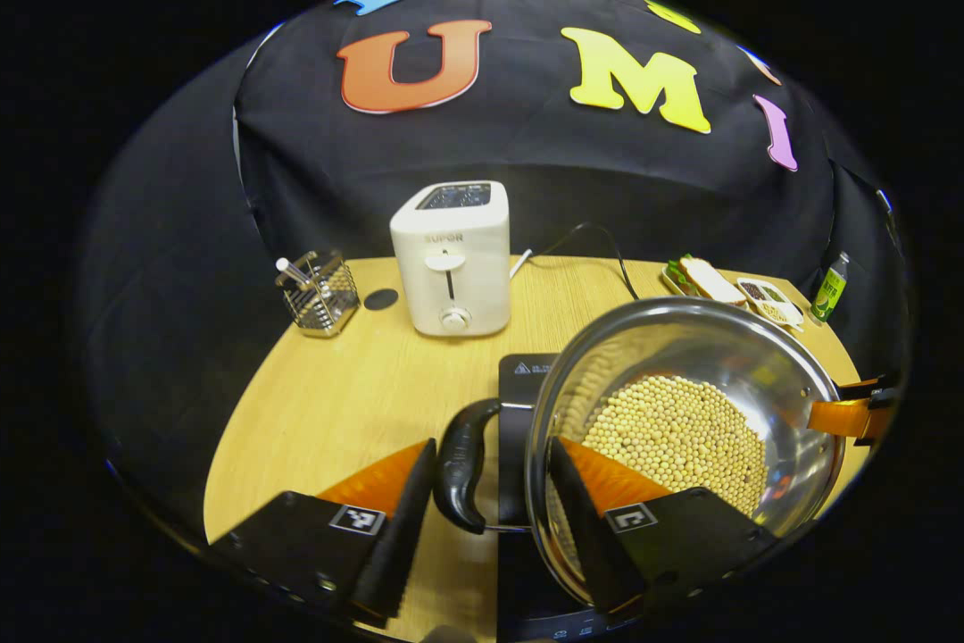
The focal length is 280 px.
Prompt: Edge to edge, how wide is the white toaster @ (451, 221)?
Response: About 10.7 cm

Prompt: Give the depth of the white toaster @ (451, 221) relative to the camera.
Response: About 23.2 cm

